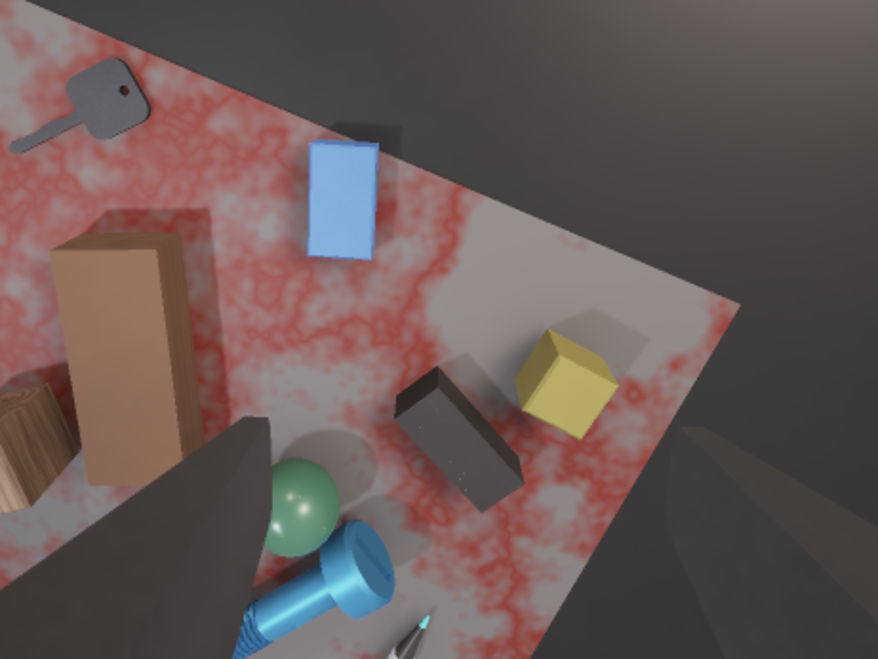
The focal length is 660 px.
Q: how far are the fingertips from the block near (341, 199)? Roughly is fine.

~163 millimeters.

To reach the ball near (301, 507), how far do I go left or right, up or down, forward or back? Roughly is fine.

Left: 56 millimeters, then down: 110 millimeters, then forward: 142 millimeters.

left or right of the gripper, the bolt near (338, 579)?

Left.

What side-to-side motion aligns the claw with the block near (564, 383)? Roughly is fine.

Right: 49 millimeters.

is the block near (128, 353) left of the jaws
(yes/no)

Yes.

